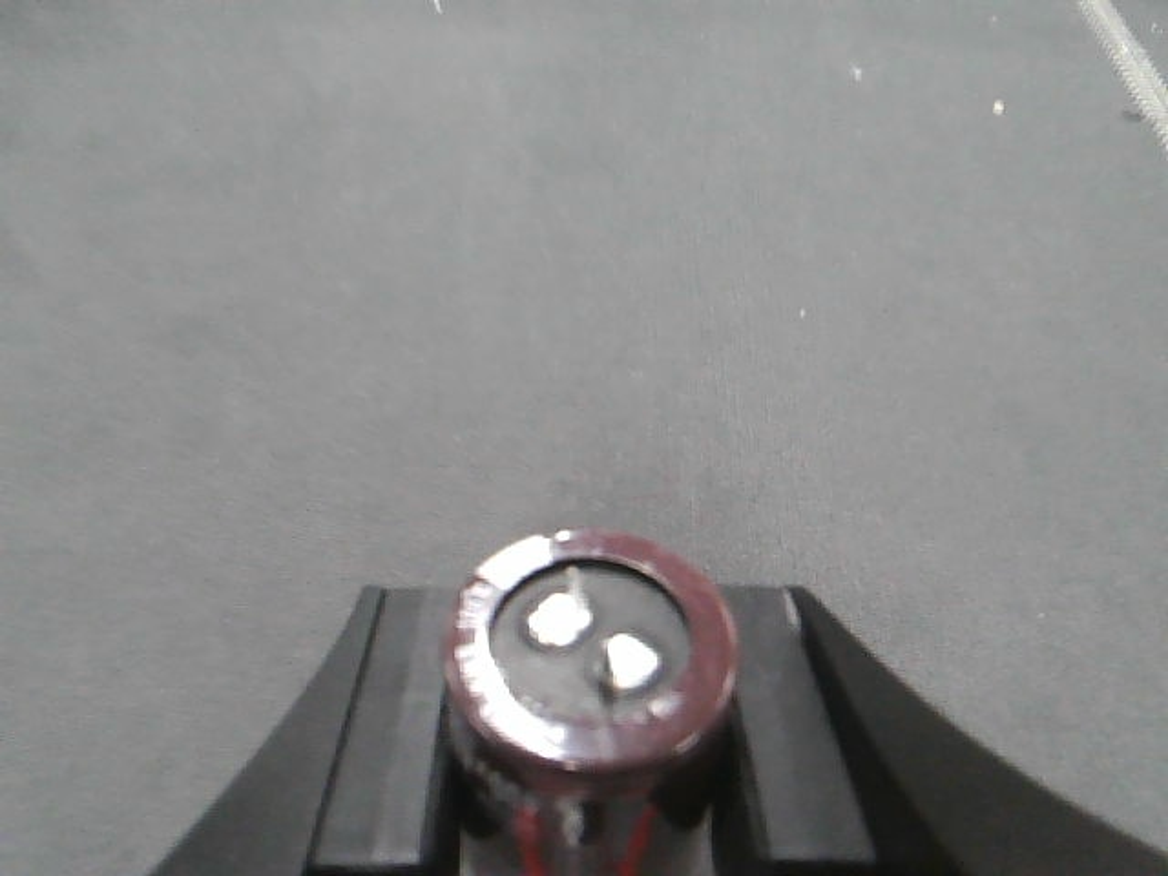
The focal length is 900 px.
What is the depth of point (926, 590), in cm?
38.1
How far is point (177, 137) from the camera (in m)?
0.56
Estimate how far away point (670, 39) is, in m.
0.66
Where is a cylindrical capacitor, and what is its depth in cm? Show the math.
Position in the image: (594, 646)
Opposite edges: (449, 702), (729, 702)
Size in the image = 729 − 449 = 280 px
True size ≈ 2.6 cm
Depth = focal length × true size ÷ size in the image = 900 × 2.6 ÷ 280 = 8.4 cm
